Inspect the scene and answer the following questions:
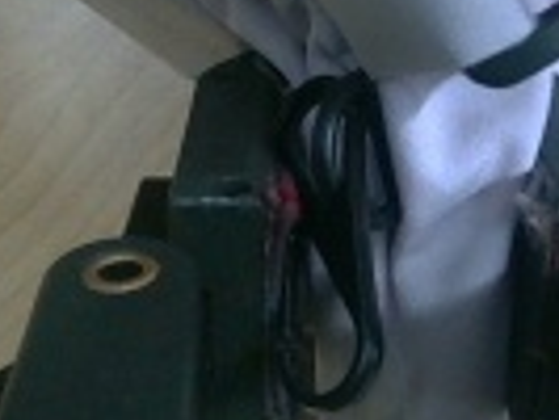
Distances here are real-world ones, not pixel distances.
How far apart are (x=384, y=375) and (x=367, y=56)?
0.103ft

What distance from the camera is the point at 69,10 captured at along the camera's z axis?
9.87 inches

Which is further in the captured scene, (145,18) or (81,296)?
(145,18)

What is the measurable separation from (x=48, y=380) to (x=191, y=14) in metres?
0.051

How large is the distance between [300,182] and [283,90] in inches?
0.53

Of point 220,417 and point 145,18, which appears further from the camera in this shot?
point 145,18

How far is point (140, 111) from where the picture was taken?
0.248m

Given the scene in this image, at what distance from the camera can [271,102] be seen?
0.308 ft

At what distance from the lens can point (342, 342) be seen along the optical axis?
0.301ft

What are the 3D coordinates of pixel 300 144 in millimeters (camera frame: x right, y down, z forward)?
(2, -6, 87)

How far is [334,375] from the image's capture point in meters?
0.094

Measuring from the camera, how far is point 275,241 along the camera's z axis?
84 millimetres

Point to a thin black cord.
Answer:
(338, 228)

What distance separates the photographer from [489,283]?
0.289 feet

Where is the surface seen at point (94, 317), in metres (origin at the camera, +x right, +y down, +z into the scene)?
(-0.014, 0.008, 0.069)

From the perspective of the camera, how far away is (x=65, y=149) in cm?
23.9

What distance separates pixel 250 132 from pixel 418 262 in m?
0.020

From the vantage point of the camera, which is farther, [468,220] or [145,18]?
[145,18]
